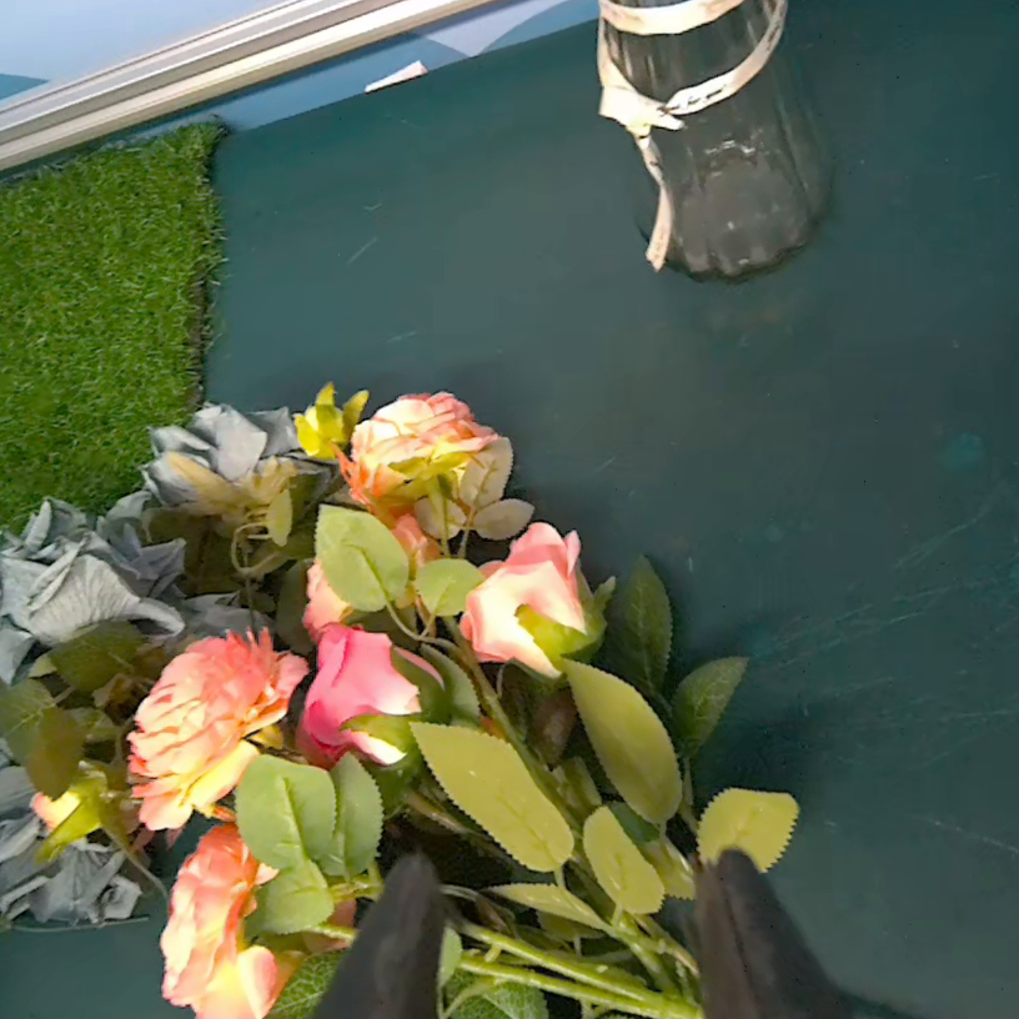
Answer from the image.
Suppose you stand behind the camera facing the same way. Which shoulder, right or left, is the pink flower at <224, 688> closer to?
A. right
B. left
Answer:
B
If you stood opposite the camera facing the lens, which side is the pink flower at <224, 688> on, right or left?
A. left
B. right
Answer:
B
